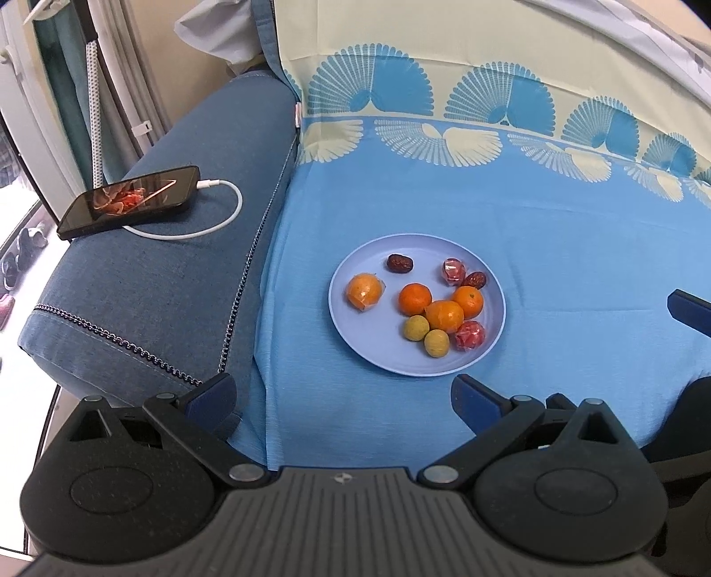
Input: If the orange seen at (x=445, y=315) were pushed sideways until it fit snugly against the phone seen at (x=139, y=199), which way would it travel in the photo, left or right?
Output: left
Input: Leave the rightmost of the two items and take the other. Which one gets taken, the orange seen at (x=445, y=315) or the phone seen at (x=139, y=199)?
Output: the phone
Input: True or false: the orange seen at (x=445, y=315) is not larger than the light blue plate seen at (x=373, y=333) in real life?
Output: true
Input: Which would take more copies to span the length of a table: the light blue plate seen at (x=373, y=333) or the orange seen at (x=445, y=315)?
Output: the orange
